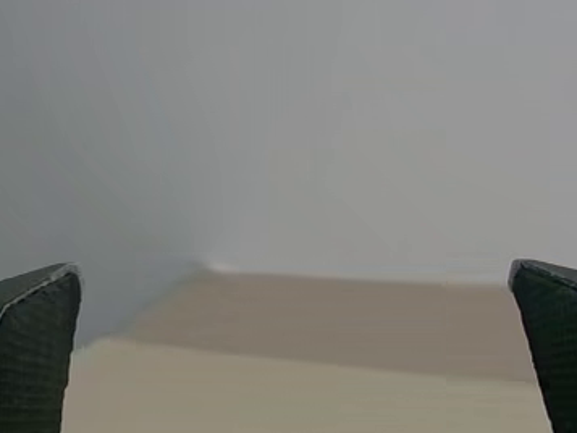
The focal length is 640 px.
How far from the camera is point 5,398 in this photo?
0.070 m

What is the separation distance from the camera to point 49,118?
28.91 inches

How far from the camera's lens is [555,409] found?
9.3 cm

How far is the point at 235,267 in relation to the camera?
2.351 feet

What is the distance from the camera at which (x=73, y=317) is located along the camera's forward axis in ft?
0.326

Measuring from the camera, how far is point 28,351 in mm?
77
